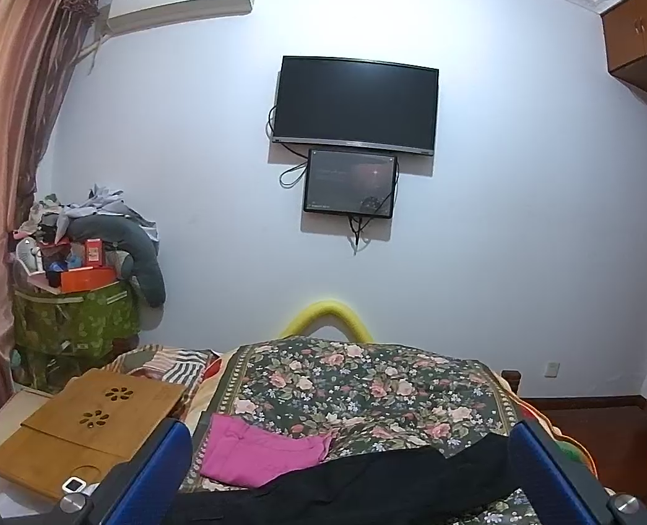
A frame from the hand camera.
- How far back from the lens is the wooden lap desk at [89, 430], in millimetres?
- 675 millimetres
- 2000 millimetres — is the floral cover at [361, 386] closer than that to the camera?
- yes
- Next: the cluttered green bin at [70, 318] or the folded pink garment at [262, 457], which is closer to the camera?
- the folded pink garment
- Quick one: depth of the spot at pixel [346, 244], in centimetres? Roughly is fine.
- 177 centimetres
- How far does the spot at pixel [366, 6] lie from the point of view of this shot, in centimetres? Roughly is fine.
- 161 centimetres
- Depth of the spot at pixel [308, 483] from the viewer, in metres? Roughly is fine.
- 0.51 metres
